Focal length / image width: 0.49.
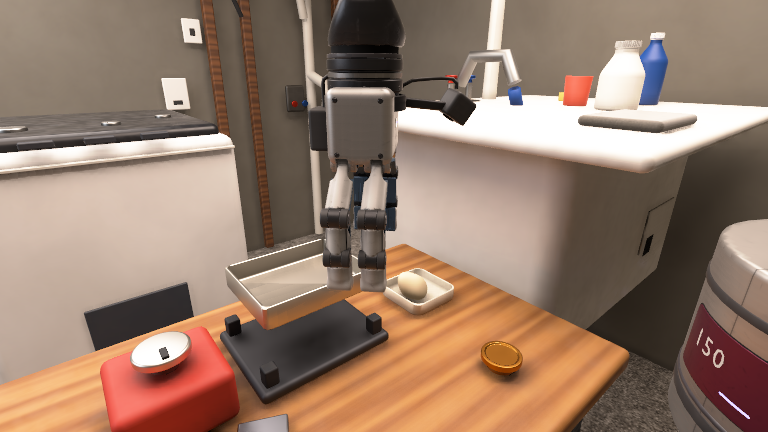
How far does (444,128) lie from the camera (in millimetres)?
769

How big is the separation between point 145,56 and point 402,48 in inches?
60.94

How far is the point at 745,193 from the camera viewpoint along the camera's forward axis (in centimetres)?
143.1

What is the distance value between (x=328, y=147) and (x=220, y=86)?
2.410m

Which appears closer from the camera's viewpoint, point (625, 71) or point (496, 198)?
point (496, 198)

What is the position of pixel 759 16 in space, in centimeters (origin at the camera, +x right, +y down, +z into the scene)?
(127.0, -67.5, 130.6)

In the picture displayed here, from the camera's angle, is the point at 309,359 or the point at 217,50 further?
the point at 217,50

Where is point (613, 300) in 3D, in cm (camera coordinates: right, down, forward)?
(67.0, 24.7, 112.8)

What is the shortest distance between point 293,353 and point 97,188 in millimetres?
856

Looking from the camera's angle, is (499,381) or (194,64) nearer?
(499,381)

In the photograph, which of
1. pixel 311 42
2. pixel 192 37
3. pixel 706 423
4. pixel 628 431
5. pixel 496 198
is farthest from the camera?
pixel 311 42

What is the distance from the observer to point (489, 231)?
2.941ft

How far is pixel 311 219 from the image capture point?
10.408 ft

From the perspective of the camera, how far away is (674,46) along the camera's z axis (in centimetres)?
149.7

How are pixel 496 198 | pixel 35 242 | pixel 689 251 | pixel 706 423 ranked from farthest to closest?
pixel 689 251 > pixel 35 242 > pixel 496 198 > pixel 706 423

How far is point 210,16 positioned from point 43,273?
1794 mm

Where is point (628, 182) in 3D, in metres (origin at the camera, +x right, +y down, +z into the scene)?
(0.592, -0.081, 0.935)

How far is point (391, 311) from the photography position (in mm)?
720

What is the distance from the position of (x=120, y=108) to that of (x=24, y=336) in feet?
5.020

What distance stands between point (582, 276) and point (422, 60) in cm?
197.3

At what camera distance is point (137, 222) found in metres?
1.148

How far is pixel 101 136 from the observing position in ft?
3.382

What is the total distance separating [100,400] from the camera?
0.522 meters
